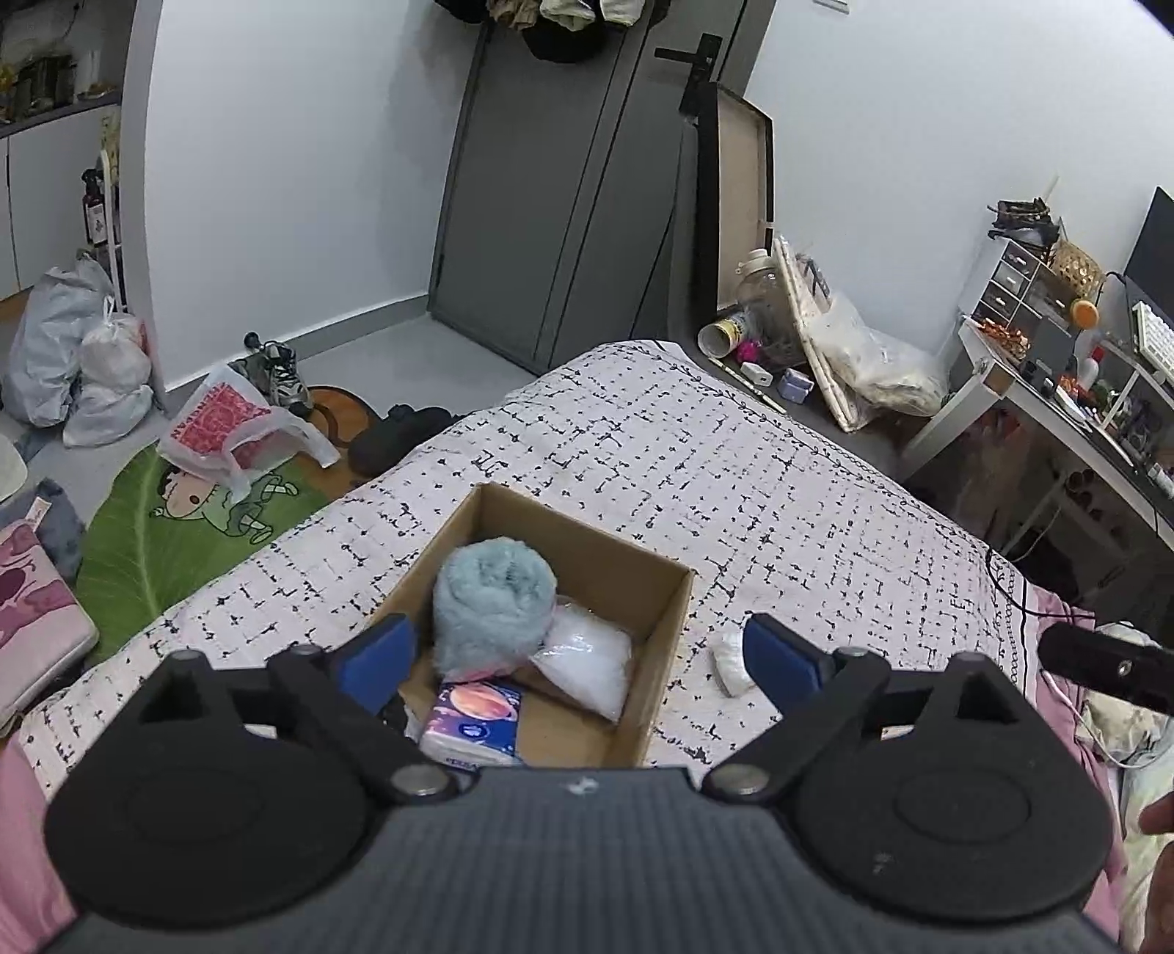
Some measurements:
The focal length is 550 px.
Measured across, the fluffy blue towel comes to 7.3 cm.
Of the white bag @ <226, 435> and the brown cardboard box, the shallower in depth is the brown cardboard box.
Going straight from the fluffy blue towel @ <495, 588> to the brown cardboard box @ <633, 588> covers 9.3 cm.
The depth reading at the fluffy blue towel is 32.6 cm.
